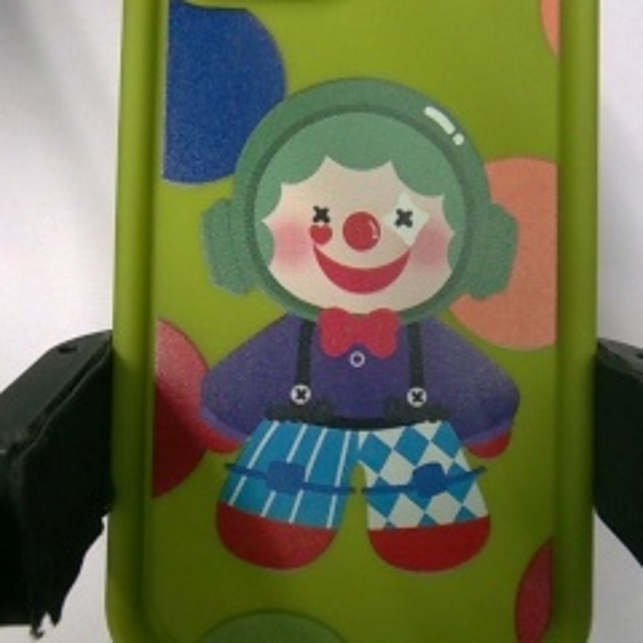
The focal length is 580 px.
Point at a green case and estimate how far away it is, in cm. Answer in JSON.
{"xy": [354, 336], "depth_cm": 7.8}
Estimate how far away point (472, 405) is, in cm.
7.8
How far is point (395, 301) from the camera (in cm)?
7.8
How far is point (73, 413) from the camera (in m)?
0.068
